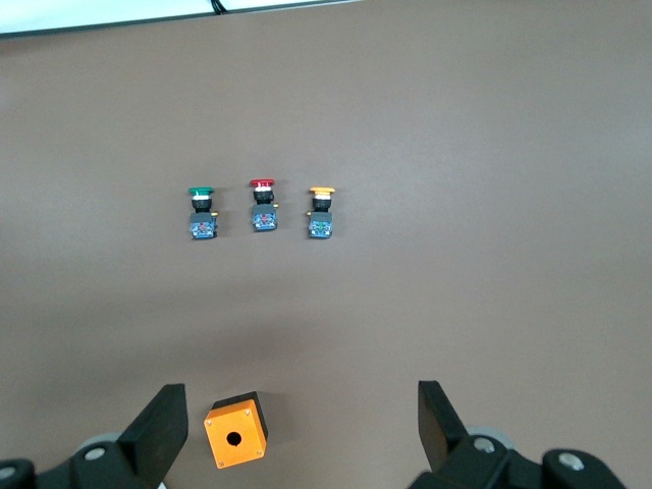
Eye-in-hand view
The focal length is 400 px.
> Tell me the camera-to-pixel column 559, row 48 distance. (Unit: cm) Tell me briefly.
I'd estimate 62.8 cm.
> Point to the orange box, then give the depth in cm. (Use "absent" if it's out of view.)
column 235, row 429, 58.2 cm
